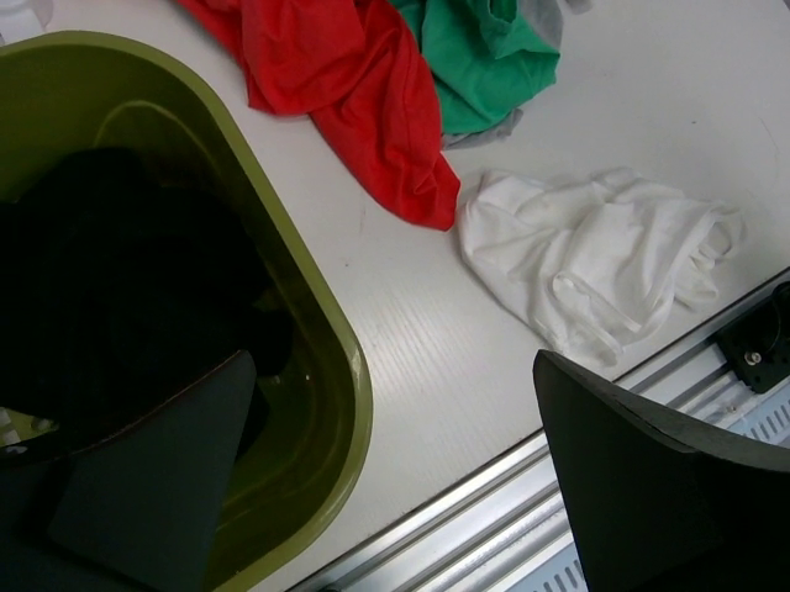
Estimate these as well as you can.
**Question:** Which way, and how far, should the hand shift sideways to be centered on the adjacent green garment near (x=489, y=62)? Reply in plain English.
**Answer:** Laterally, the adjacent green garment near (x=489, y=62) lies away from the gripper tips by 8cm right.

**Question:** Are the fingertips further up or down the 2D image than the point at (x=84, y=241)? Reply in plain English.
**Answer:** In the 2D image, the fingertips appear further down.

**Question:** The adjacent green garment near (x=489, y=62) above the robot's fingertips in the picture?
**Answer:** Yes.

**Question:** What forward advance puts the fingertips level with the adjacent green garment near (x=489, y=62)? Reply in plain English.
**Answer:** The axial distance from the jaws to the adjacent green garment near (x=489, y=62) is 35cm.

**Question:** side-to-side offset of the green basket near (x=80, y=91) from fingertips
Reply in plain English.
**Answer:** The arm's lateral step to align the jaws with the green basket is 17cm left.

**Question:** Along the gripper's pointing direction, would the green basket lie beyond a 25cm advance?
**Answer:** no

